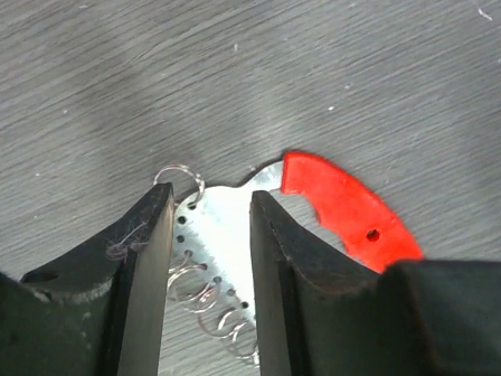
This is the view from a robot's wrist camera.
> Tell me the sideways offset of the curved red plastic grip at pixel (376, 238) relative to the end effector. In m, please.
0.080 m right.
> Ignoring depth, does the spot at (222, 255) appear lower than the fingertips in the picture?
Yes.
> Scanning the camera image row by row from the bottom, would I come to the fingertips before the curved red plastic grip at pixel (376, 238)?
No.
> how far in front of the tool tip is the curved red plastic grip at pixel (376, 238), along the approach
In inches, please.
~0.7 in.
